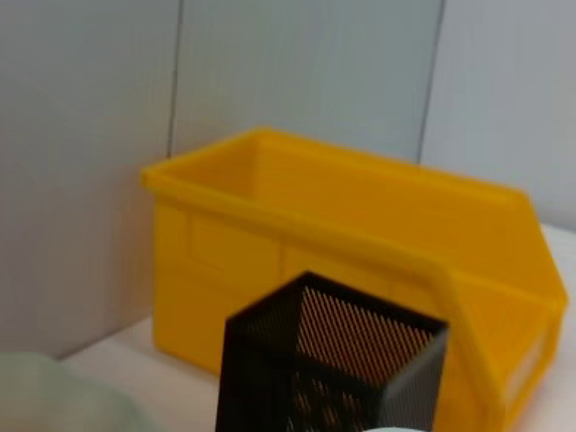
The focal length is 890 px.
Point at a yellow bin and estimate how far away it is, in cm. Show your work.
Position in the image: (263, 207)
Endpoints: (155, 234), (559, 335)
Apparent size = √((559 - 155)² + (335 - 234)²) = 416 px
Real size ≈ 24.0 cm
Depth = focal length · real size / apparent size = 890 · 24.0 / 416 = 51.3 cm
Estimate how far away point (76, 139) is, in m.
0.520
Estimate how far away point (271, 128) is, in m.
0.640
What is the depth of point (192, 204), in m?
0.516
